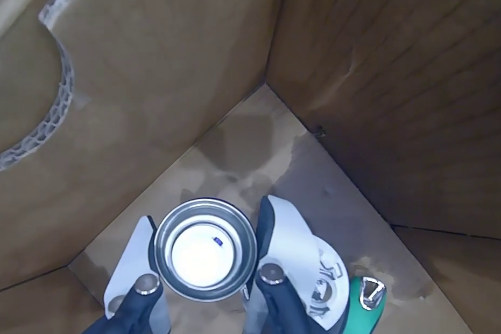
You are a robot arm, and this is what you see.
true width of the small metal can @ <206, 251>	0.04 m
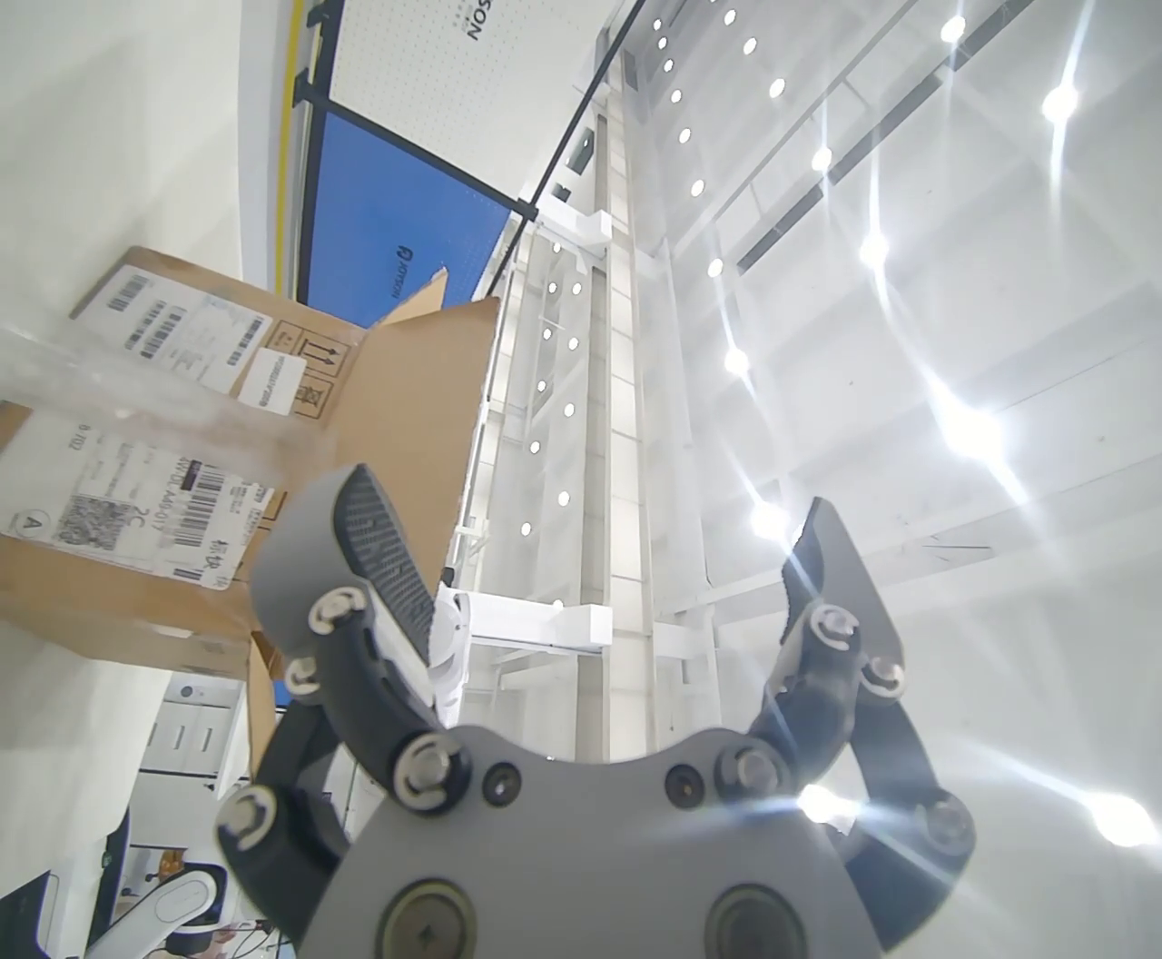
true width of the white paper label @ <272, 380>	0.03 m
